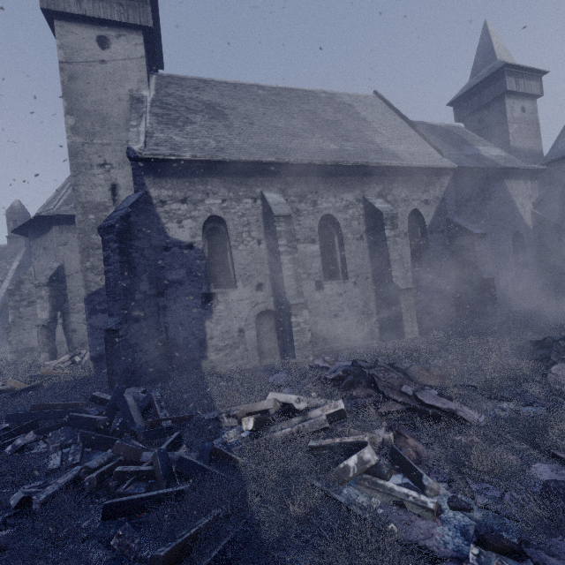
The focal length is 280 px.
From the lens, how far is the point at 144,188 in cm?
907

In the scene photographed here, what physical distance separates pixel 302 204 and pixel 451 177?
7.73 meters

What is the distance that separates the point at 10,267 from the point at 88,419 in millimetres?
26793

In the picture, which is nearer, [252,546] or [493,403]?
[252,546]

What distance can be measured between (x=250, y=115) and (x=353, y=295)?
8.94 m

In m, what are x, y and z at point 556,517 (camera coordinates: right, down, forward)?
(2.67, 2.29, 2.75)

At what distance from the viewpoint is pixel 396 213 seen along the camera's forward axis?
10.7 meters

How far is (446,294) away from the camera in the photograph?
12.8 meters

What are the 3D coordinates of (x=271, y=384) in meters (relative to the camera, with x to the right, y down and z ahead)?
(-0.29, 2.70, 7.49)

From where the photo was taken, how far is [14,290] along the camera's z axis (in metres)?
14.7

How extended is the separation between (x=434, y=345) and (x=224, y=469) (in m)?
8.04

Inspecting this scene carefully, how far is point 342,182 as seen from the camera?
11336mm

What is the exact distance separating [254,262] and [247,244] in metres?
0.67

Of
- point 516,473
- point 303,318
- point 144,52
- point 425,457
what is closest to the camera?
point 516,473

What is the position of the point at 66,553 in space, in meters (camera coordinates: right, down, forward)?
(-2.21, 2.77, 2.89)

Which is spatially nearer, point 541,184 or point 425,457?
point 425,457

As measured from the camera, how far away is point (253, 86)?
14.4m

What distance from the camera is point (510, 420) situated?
433cm

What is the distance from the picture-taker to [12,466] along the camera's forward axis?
15.0ft

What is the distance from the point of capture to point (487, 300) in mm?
11680

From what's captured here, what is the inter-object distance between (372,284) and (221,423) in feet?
27.4

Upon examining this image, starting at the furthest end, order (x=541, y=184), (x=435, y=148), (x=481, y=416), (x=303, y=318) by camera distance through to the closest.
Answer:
(x=541, y=184) → (x=435, y=148) → (x=303, y=318) → (x=481, y=416)

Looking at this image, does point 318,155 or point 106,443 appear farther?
point 318,155
